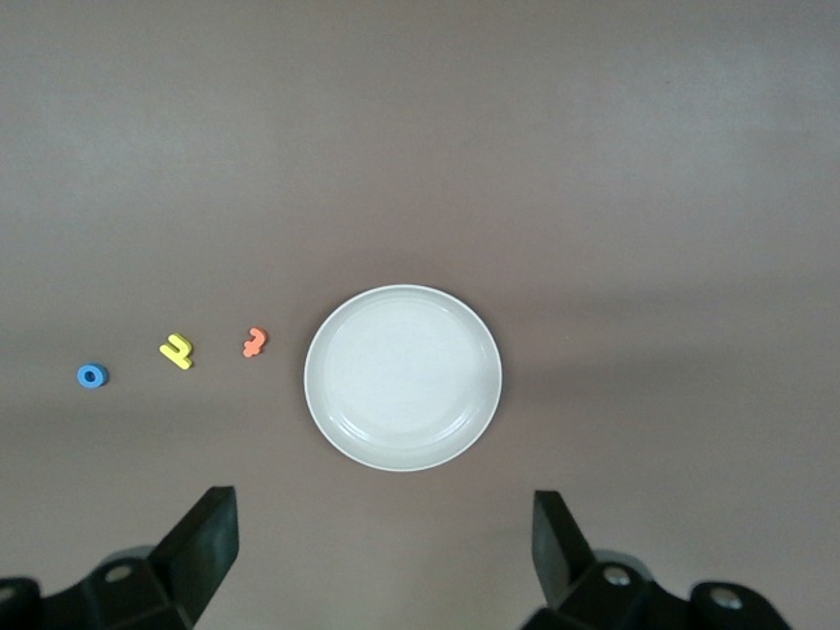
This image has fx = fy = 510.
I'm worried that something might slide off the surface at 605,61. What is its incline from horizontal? Around 0 deg
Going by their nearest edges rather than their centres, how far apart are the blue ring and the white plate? Around 0.200 m
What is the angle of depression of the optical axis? Around 77 deg
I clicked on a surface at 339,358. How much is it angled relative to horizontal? Around 12 deg
